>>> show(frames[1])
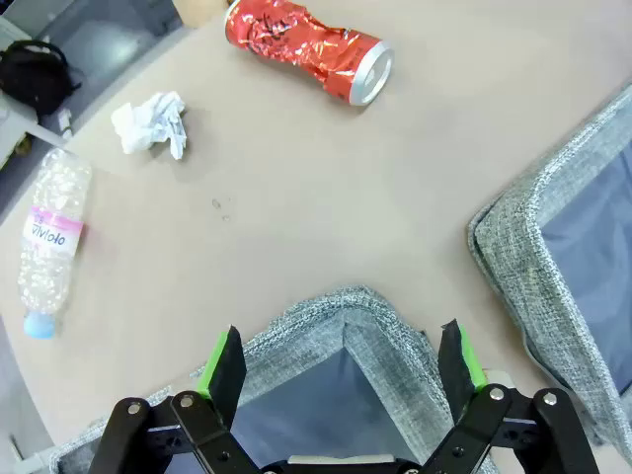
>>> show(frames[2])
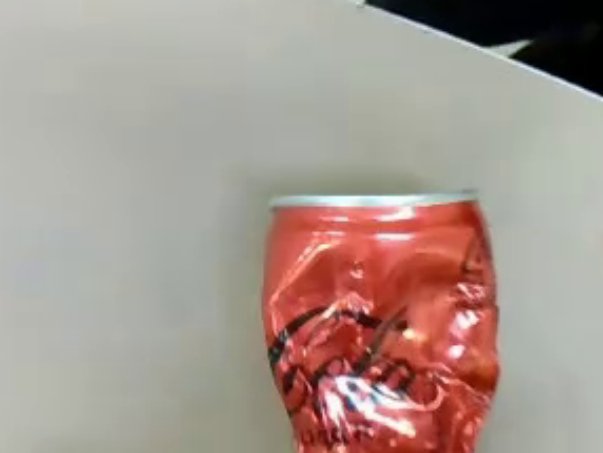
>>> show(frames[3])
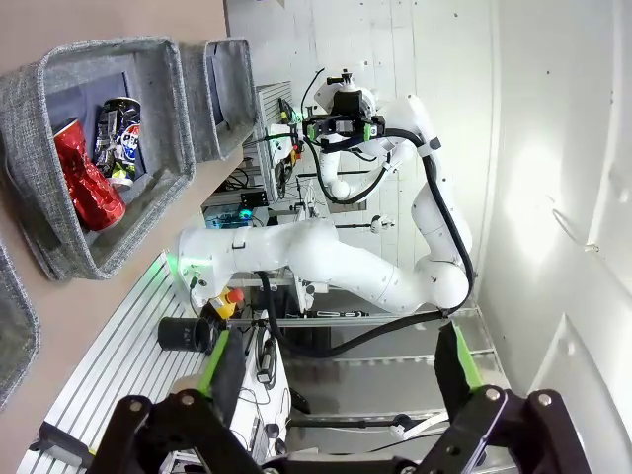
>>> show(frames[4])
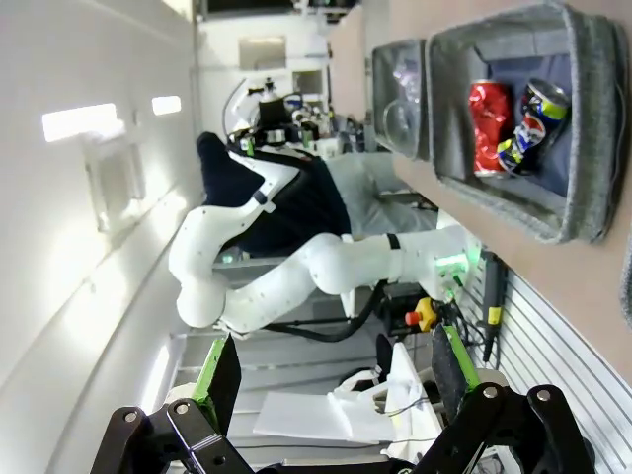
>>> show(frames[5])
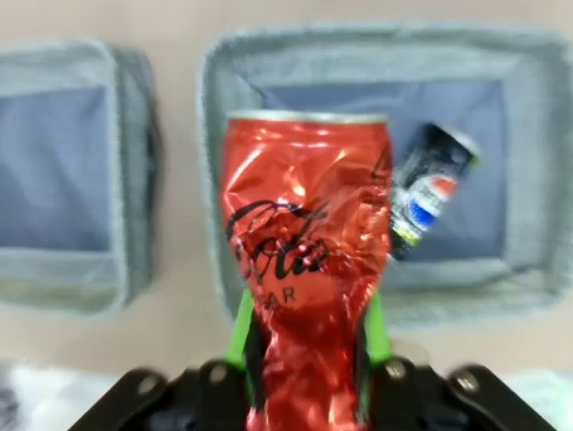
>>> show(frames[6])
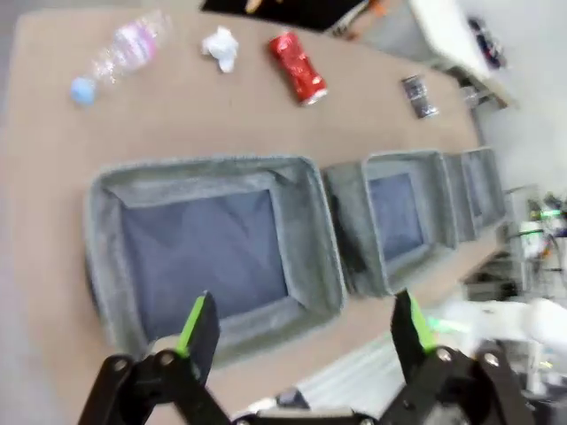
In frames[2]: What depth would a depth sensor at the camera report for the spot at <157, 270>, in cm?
approximately 19.9cm
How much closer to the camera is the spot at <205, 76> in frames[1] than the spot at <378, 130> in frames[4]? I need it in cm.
54.8cm
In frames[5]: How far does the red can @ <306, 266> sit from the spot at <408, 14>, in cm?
approximately 31.4cm
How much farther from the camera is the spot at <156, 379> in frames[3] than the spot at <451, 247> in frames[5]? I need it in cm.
32.6cm
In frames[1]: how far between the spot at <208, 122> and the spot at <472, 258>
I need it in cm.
approximately 22.5cm
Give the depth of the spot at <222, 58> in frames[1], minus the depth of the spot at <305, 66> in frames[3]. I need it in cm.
-283.6cm
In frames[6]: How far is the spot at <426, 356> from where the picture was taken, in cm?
approximately 9.3cm
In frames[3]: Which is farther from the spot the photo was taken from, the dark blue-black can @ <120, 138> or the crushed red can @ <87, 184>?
the dark blue-black can
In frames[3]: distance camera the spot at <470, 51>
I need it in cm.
approximately 286.6cm
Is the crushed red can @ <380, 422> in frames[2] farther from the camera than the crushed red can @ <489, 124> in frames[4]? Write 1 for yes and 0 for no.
0
